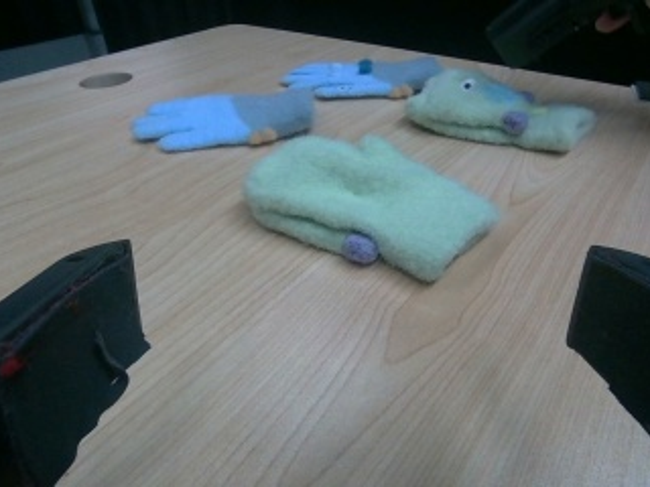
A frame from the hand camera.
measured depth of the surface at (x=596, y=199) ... 0.24 metres
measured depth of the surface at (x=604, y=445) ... 0.13 metres
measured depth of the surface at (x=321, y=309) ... 0.18 metres
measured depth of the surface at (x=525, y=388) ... 0.15 metres
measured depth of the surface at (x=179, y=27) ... 1.58 metres
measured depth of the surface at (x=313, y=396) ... 0.14 metres
